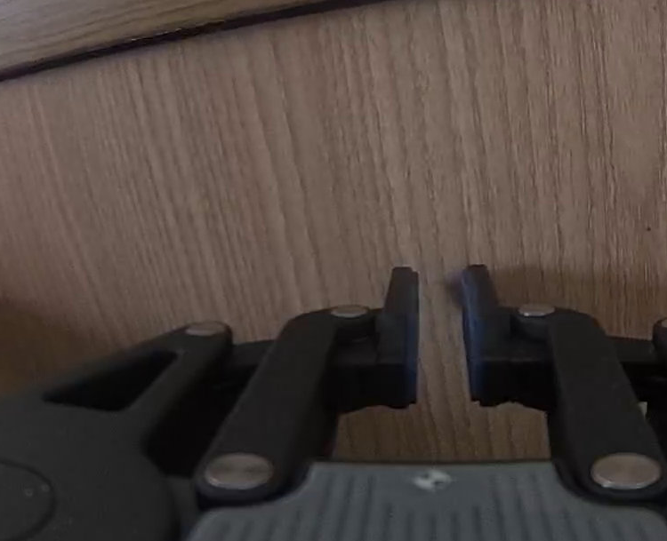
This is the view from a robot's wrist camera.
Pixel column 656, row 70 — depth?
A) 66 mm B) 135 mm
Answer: B
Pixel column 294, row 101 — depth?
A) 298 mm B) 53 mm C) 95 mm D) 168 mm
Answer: D
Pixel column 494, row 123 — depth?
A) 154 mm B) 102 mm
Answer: A
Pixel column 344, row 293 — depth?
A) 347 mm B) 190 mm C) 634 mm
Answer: B
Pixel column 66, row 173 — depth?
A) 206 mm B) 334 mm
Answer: A
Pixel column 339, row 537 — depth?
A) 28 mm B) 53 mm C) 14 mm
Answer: B
